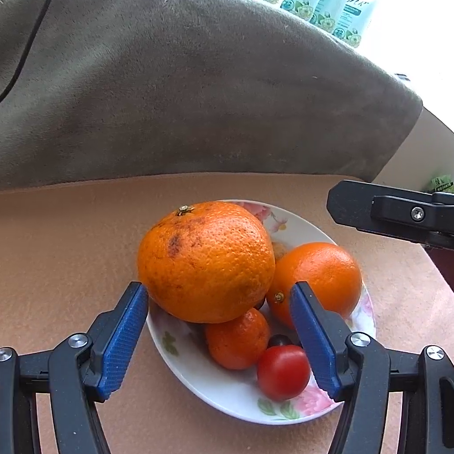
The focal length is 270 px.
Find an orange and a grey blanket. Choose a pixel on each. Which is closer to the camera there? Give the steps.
Orange: pixel (205, 261), depth ≈ 11.6 cm
Grey blanket: pixel (151, 71), depth ≈ 16.4 cm
Depths: 11.6 < 16.4
Closer to the camera: orange
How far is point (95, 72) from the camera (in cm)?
14.5
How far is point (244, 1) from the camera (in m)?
0.16
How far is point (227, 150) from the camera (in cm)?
26.2
